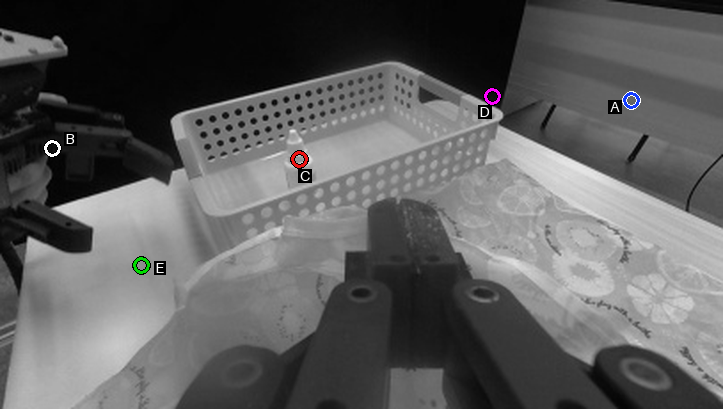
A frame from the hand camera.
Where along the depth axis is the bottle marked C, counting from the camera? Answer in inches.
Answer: About 15.0 in from the camera.
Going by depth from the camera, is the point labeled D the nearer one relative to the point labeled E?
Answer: no
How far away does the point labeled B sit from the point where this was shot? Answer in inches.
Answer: It's roughly 10.9 in from the lens.
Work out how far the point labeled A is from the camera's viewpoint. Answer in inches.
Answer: Depth: 50.9 in.
